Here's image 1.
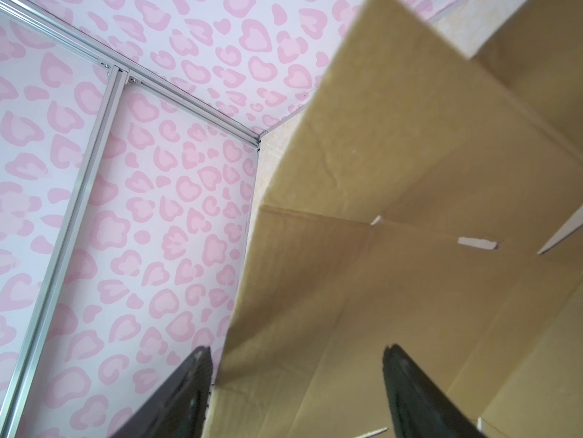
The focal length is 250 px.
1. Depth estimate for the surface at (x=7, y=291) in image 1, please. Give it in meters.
0.473 m.
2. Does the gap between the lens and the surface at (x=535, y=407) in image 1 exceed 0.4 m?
No.
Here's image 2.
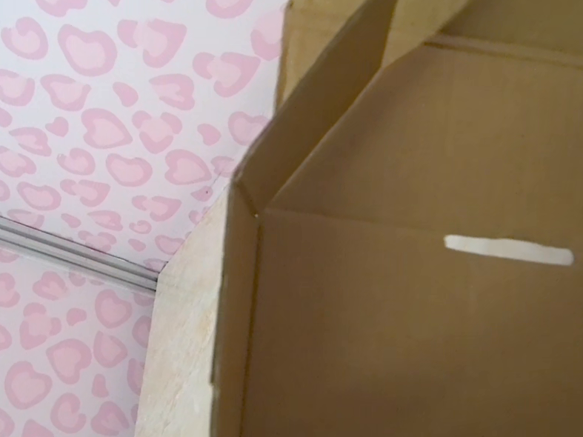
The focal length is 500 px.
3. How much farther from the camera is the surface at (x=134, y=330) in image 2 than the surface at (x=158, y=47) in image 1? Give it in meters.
0.307 m.
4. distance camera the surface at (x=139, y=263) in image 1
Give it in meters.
0.617 m.
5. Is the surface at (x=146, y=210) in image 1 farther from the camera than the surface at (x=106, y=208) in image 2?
No.
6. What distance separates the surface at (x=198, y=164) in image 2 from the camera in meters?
0.727 m.
